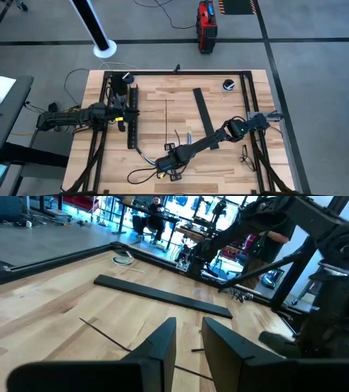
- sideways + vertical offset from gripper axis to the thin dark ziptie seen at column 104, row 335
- 13.4 cm left, 11.3 cm down
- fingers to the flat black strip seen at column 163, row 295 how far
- ~39.7 cm
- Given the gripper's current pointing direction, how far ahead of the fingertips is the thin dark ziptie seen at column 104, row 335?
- ~16.6 cm
